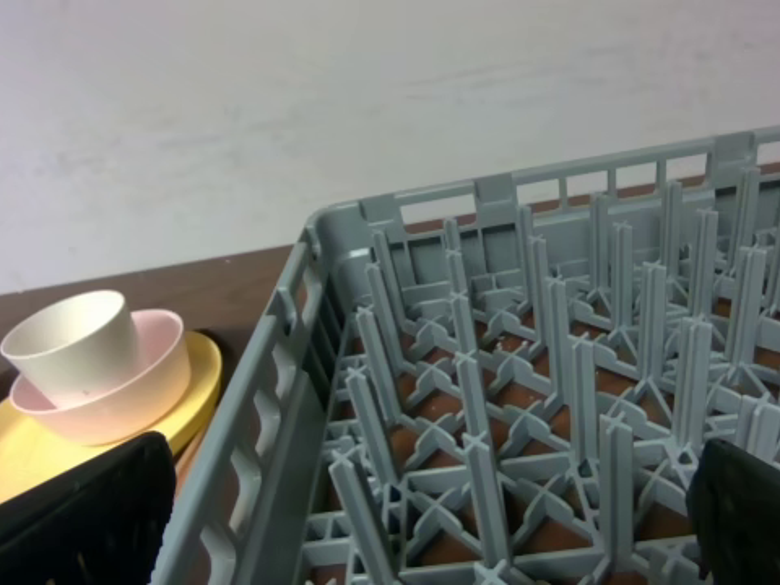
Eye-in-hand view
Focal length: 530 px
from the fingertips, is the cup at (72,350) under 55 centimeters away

Yes

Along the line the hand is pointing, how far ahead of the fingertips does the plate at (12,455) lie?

21.4 centimeters

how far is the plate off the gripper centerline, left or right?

29.6 centimeters left

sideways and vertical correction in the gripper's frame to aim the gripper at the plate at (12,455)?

29.6 centimeters left / 18.9 centimeters down

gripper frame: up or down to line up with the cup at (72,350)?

Down

